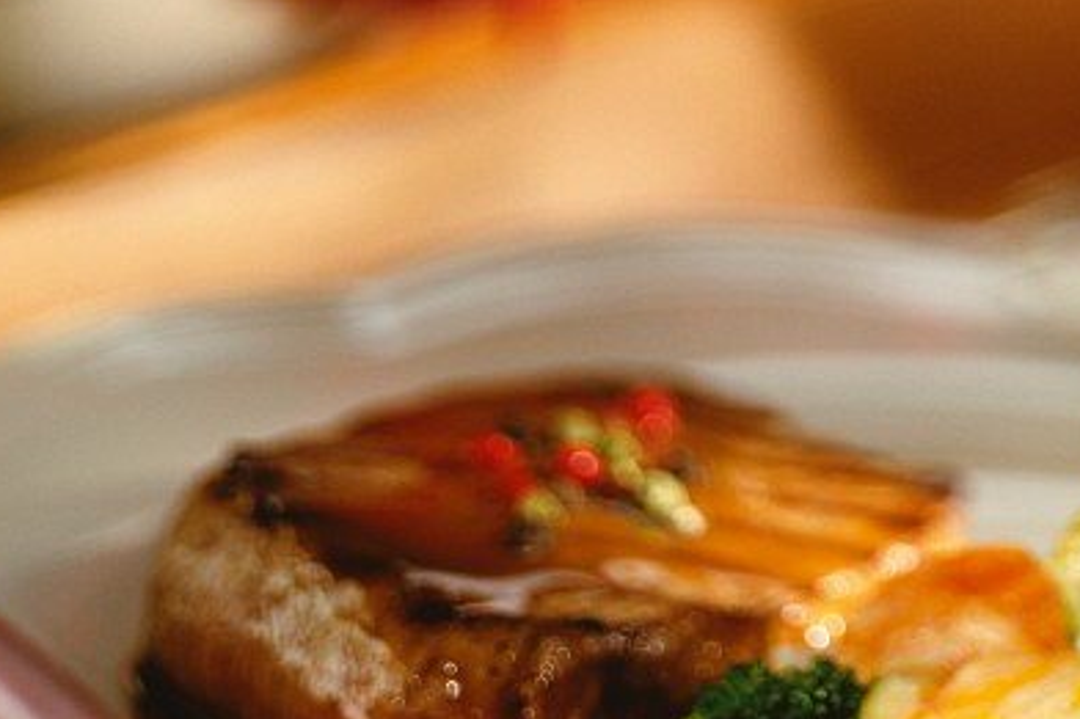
**Is the separation between the grilled beef steak at pixel (511, 585) and the camera under 10 in? Answer yes or no.**
No.

**Is the camera more than 36 in away from the surface at (527, 574)? Answer yes or no.**
No.

**From the camera, how far is the surface at (345, 670)?**
20.7 in.

